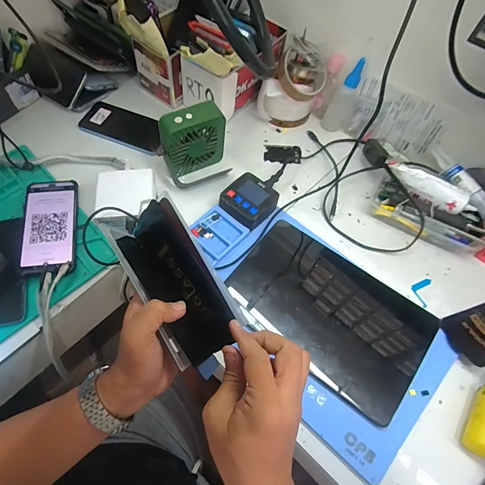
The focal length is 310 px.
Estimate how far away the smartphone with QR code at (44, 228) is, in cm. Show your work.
Endpoints: (49, 182), (44, 272)
Physical size ≈ 13.6 cm
Apparent size = √((49 - 44)² + (272 - 182)²) = 90 px
Distance = focal length × physical size / apparent size = 310 × 13.6 / 90 = 46.8 cm
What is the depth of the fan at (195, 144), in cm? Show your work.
Endpoints: (183, 108), (208, 181)
Physical size ≈ 12.1 cm
Apparent size = √((208 - 183)² + (181 - 108)²) = 77 px
Distance = focal length × physical size / apparent size = 310 × 12.1 / 77 = 48.7 cm
